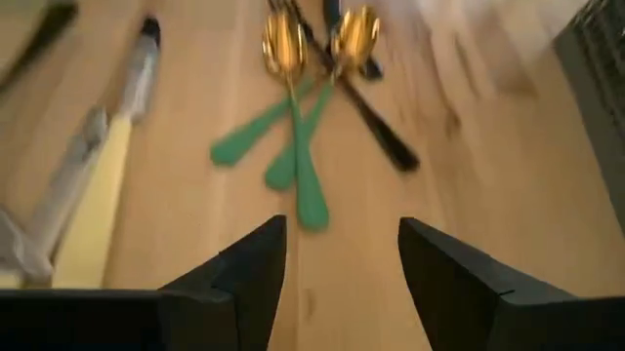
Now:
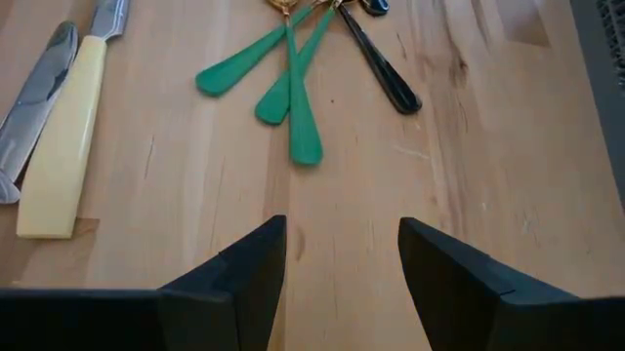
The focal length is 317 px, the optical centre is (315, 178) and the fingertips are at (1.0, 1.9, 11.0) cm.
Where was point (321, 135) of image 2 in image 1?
[327, 197]
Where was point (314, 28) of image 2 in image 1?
[317, 98]
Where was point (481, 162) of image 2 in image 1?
[482, 214]
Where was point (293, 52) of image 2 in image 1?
[298, 122]
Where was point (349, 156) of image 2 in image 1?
[353, 216]
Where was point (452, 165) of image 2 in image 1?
[453, 218]
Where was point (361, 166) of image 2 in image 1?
[366, 224]
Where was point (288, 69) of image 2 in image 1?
[294, 137]
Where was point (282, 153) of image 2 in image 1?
[291, 216]
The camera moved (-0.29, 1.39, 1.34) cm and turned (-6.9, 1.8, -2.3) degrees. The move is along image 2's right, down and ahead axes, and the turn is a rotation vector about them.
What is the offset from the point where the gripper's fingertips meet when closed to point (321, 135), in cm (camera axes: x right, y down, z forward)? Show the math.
Same point in image 1: (327, 197)
Lens distortion: small
With the camera's turn undone = (327, 197) rotated by (6.9, -1.8, 2.3) degrees = (317, 159)
Shift in y = 159 − 135 = 24 px
Pixels from centre = 159 − 178 = -19 px
Depth = (focal length × move down − pixels from centre × move ahead) / shift = (317 × 1.39 − (-19) × 1.34) / 24 = (440.63 − (-25.46)) / 24 = 466.09 / 24 = 19.4 cm
Right of the camera = (x − centre x) × depth / focal length = (321 − 315) × 19.4 / 317 = 0.4 cm
Down from the camera = (y − centre y) × depth / focal length = (135 − 178) × 19.4 / 317 = -2.6 cm
From the fingertips = (right, down, depth) − fingertips = (0.4, -2.6, 19.4) − (1.0, 1.9, 11.0) = (-0.6, -4.5, 8.4) cm
Would closing now pinch that exact spot? no
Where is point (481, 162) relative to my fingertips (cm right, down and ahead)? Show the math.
Same point in image 1: (482, 214)
Lens distortion: small
With the camera's turn undone = (482, 214) rotated by (6.9, -1.8, 2.3) degrees = (468, 182)
Shift in y = 182 − 162 = 20 px
Pixels from centre = 182 − 178 = 4 px
Depth = (focal length × move down − pixels from centre × move ahead) / shift = (317 × 1.39 − 4 × 1.34) / 20 = (440.63 − 5.36) / 20 = 435.27 / 20 = 21.8 cm
Right of the camera = (x − centre x) × depth / focal length = (481 − 315) × 21.8 / 317 = 11.4 cm
Down from the camera = (y − centre y) × depth / focal length = (162 − 178) × 21.8 / 317 = -1.1 cm
From the fingertips = (right, down, depth) − fingertips = (11.4, -1.1, 21.8) − (1.0, 1.9, 11.0) = (10.4, -3.0, 10.8) cm
Would closing now pinch that exact spot? no
